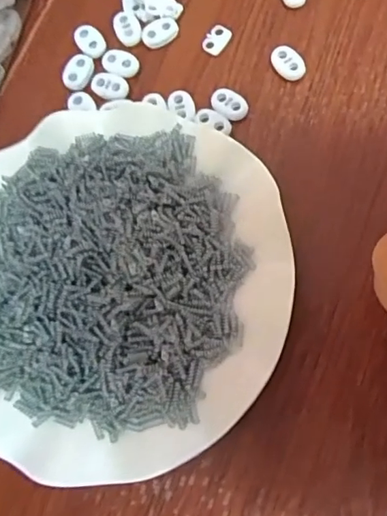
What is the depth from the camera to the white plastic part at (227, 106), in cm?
30.2
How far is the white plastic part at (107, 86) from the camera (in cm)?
30.9
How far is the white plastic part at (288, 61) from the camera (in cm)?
30.6
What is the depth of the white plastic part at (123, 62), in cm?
31.2
